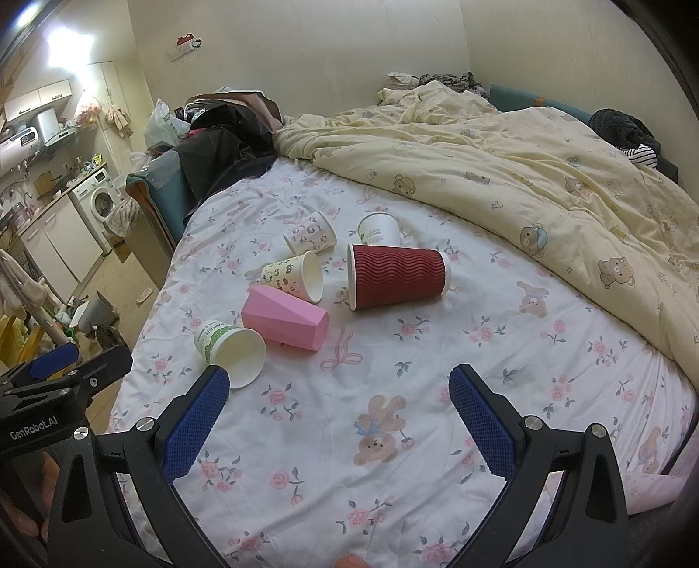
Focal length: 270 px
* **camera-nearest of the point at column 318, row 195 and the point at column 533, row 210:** The point at column 533, row 210.
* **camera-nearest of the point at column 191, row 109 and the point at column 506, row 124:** The point at column 506, row 124.
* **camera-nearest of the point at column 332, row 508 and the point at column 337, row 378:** The point at column 332, row 508.
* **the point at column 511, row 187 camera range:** 40.3 cm.
